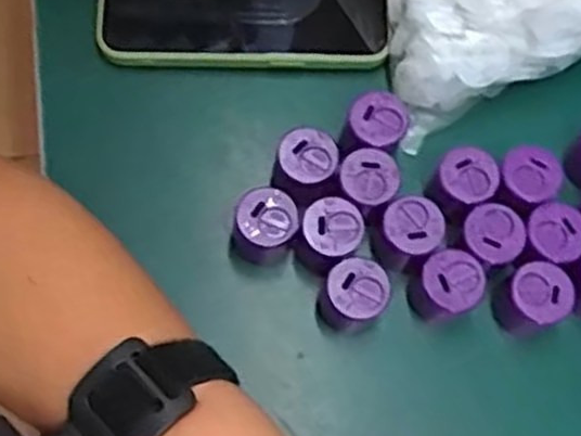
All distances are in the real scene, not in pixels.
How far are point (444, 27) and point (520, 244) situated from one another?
10.7 cm

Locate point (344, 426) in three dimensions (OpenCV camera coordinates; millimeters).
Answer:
(24, 94, 387)

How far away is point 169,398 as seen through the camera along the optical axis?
292 millimetres

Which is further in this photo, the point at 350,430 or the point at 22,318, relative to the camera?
the point at 350,430

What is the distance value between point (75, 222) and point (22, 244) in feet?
0.07

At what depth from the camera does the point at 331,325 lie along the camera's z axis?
405mm

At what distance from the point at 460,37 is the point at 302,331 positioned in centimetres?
15.6

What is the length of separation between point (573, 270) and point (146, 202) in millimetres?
205

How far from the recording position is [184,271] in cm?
41.4

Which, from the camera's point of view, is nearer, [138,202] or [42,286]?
[42,286]

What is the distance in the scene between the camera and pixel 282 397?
0.38 metres

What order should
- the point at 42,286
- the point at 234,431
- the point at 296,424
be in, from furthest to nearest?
1. the point at 296,424
2. the point at 42,286
3. the point at 234,431

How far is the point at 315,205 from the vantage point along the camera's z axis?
385mm

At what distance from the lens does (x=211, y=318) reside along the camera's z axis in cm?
40.5

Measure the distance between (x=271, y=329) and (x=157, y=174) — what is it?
3.84 inches

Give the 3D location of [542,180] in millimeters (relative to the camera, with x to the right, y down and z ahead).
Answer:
(117, -17, 400)

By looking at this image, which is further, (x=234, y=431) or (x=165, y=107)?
(x=165, y=107)

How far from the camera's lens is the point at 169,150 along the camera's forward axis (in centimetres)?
43.0

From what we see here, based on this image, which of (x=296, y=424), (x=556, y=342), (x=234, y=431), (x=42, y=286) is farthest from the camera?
(x=556, y=342)

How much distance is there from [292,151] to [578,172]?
148 mm

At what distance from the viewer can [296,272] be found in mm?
414

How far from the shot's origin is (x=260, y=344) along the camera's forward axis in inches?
15.66

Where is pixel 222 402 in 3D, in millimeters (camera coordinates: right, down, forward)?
(-24, 65, 300)
